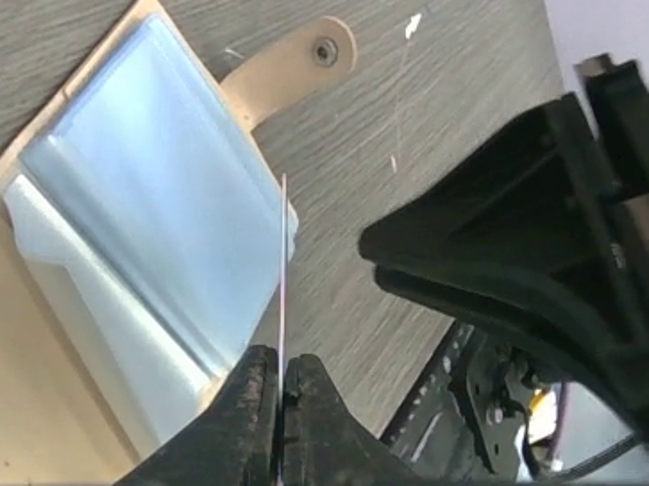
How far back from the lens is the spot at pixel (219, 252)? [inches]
9.8 inches
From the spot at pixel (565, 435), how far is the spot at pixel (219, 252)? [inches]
13.8 inches
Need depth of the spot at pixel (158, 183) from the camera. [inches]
9.0 inches
